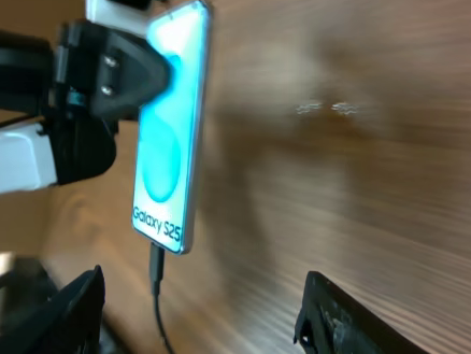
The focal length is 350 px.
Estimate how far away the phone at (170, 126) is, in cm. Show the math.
Real span ≈ 14.2 cm
Edge pixels: (160, 244), (181, 5)
Span in the image = √((181 − 160)² + (244 − 5)²) = 240 px
Depth = focal length × real span / span in the image = 350 × 14.2 / 240 = 20.7 cm
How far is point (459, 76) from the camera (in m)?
0.23
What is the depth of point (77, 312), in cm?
7.6
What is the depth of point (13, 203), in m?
0.85
